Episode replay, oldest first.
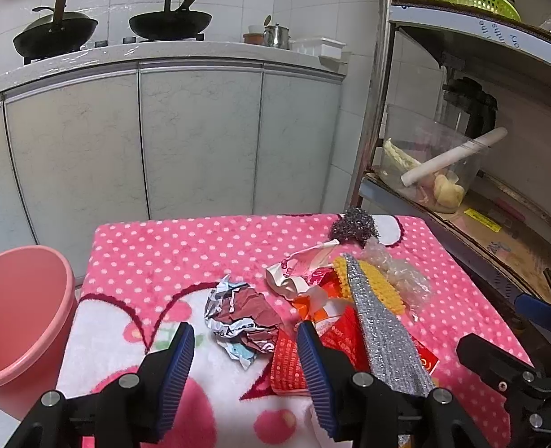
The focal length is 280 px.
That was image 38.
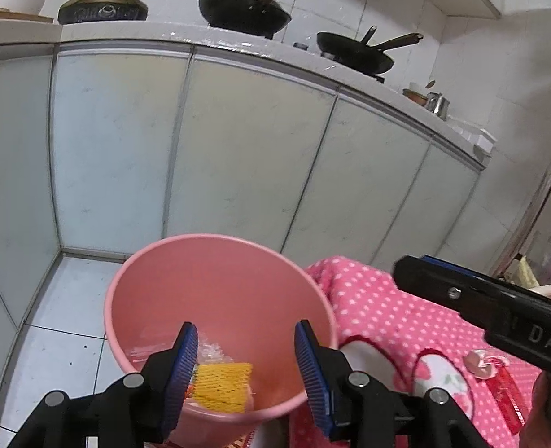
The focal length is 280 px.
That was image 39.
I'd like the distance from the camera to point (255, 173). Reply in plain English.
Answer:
From the viewpoint of this photo, point (255, 173) is 78.0 cm away.
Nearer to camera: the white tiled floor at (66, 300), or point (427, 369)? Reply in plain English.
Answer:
Comparing the white tiled floor at (66, 300) with point (427, 369), the nearer to the camera is point (427, 369).
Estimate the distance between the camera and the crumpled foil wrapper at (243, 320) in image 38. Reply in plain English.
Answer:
The z-distance from the camera to the crumpled foil wrapper at (243, 320) in image 38 is 19.4 cm.
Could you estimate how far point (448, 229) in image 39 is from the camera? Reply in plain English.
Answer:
The distance from the camera to point (448, 229) in image 39 is 109.0 cm.
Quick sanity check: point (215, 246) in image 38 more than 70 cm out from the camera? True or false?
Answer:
false
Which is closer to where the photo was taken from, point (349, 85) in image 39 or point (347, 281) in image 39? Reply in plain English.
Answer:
Comparing how far point (349, 85) in image 39 and point (347, 281) in image 39 are from the camera, the nearer is point (347, 281) in image 39.
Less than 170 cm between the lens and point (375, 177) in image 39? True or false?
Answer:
true
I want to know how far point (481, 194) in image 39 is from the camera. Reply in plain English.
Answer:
The image puts point (481, 194) in image 39 at a depth of 95.5 cm.
